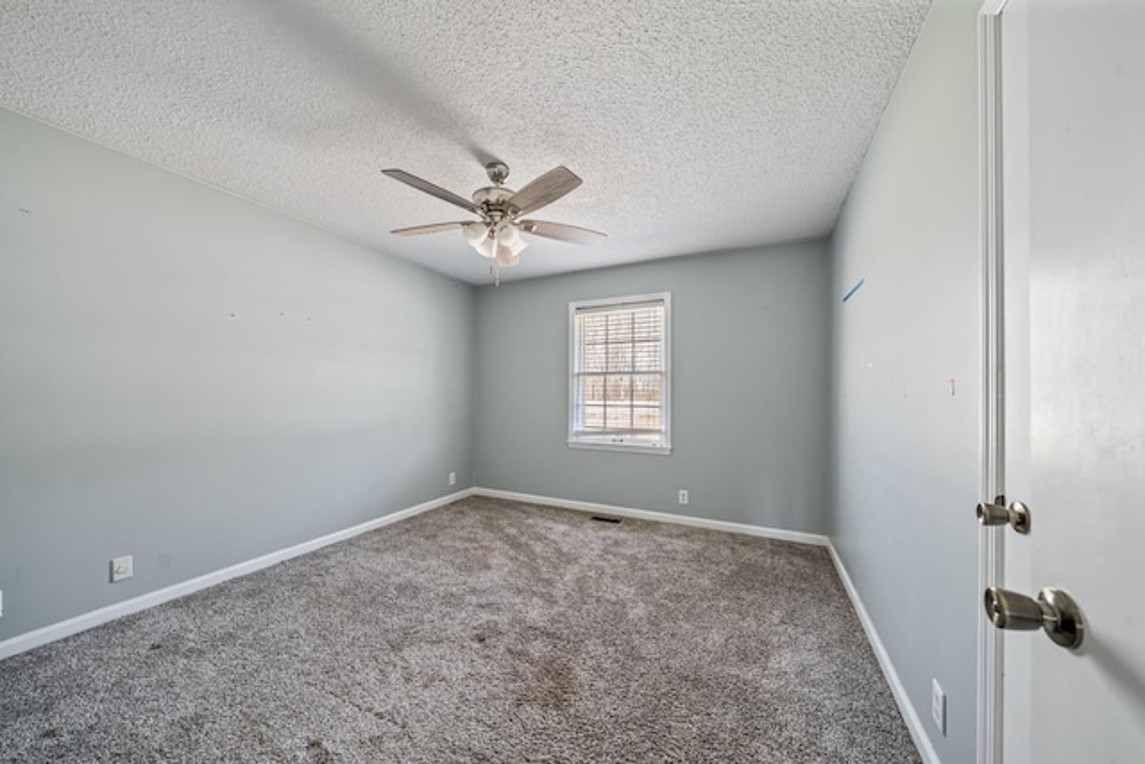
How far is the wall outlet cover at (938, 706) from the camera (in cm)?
126.5
